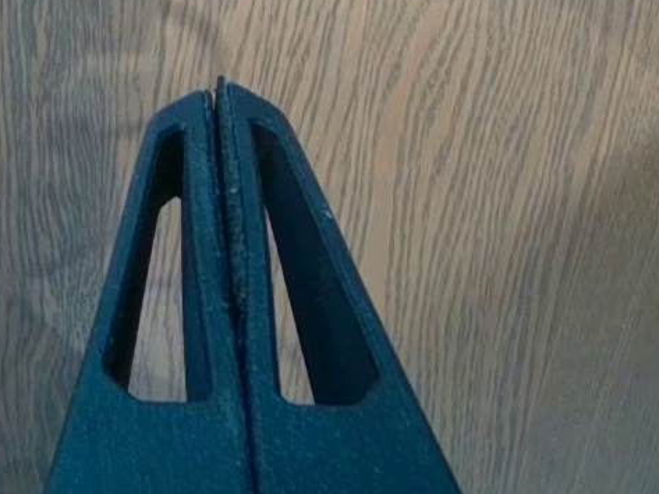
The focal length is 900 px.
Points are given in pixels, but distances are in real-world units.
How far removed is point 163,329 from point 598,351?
252mm

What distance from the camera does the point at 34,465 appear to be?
1.723 feet

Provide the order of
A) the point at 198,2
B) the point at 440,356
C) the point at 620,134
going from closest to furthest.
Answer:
1. the point at 198,2
2. the point at 620,134
3. the point at 440,356

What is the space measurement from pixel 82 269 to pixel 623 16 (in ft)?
1.00

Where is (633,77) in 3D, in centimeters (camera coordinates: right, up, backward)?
(14.9, 8.7, -48.2)

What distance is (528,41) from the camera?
0.46 metres

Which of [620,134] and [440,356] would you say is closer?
[620,134]

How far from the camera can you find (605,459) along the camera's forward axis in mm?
603

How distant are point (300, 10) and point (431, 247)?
0.15m

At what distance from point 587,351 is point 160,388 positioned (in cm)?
24.7

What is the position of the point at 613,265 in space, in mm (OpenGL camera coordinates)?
(151, -8, -534)

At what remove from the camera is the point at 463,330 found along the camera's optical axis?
1.752ft

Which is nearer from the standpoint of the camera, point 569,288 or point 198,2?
point 198,2

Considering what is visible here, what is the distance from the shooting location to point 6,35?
409 mm

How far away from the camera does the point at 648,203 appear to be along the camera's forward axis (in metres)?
0.52

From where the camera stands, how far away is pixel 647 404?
589 millimetres

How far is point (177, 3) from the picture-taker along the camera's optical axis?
0.42 meters

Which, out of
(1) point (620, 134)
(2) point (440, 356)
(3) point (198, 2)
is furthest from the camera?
(2) point (440, 356)

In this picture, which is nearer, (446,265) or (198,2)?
(198,2)

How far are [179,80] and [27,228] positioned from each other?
0.12 metres

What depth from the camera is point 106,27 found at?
1.368 ft

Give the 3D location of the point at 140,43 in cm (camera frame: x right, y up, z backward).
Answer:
(-9.4, 10.0, -42.3)

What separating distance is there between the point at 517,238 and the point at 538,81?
0.291 ft
